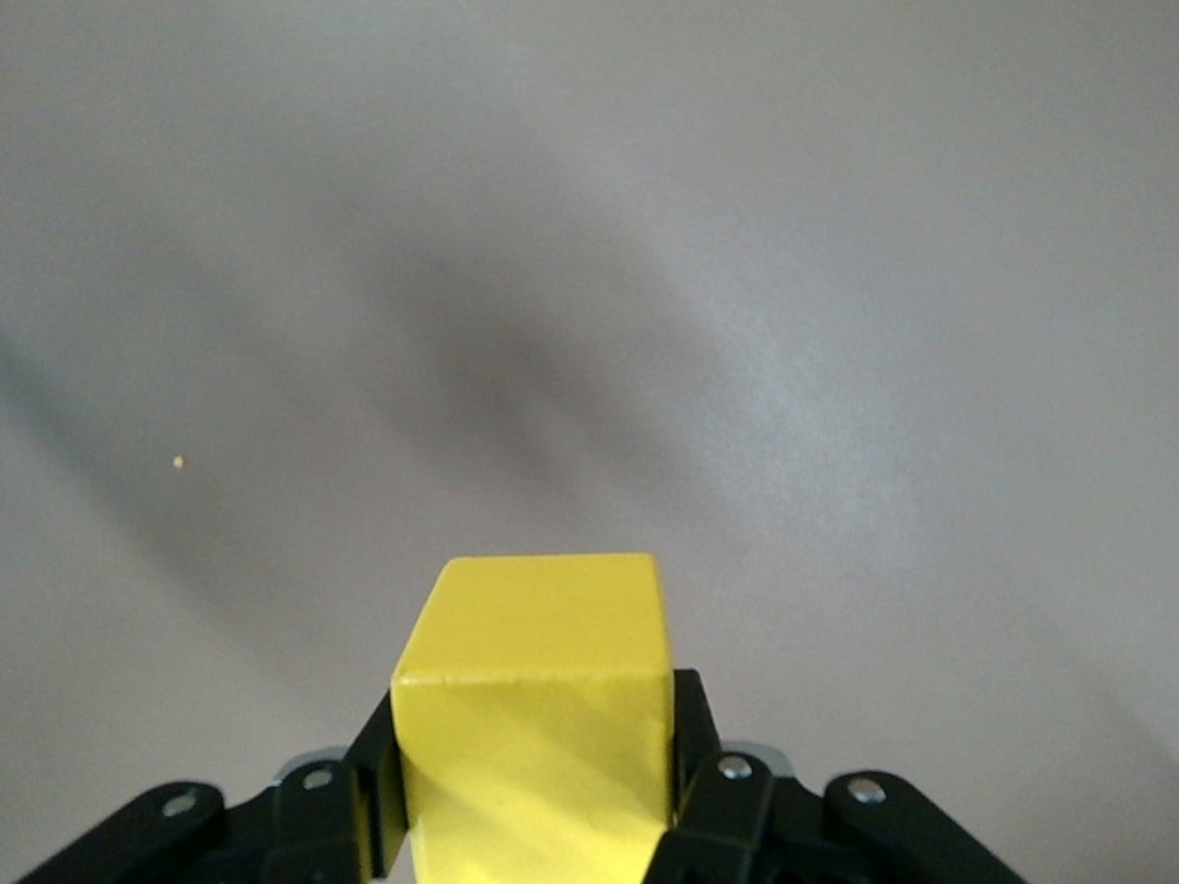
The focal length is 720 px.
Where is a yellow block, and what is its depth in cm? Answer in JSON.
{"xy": [535, 671], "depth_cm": 12.3}
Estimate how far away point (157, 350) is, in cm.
34.5
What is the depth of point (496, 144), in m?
0.317
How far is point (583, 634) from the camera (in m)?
0.134
